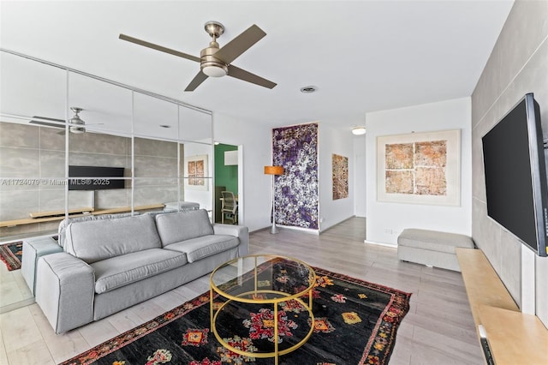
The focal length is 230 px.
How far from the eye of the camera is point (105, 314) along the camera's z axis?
2.19 m

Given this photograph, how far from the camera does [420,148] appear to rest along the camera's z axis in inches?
158

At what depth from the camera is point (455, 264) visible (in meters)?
3.16

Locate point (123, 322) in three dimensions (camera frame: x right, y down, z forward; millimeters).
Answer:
(-1377, 1283, 2145)

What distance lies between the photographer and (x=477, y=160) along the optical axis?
310 cm

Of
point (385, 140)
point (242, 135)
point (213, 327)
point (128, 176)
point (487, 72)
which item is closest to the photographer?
point (213, 327)

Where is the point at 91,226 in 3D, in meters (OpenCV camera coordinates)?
(-2.07, 0.50, 2.65)

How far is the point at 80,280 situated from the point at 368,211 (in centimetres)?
441

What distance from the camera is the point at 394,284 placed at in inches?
113

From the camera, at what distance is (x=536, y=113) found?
3.43 feet

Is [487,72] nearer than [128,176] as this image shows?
Yes

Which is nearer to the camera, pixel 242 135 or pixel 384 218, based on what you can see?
pixel 384 218

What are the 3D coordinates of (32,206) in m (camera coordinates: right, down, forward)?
(-2.78, 0.28, 2.70)

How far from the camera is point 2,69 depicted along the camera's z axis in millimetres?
2521

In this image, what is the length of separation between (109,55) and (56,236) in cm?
214

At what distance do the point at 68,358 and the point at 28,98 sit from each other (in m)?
3.23

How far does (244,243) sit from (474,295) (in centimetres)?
278

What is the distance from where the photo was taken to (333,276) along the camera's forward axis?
10.2ft

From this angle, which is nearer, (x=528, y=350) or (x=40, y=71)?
(x=528, y=350)

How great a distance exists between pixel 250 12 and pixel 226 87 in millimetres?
1614

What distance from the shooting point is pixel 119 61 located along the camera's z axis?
8.38ft

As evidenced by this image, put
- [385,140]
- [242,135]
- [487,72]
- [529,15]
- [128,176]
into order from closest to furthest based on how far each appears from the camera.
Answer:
[529,15], [487,72], [128,176], [385,140], [242,135]

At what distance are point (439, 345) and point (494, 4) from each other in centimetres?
262
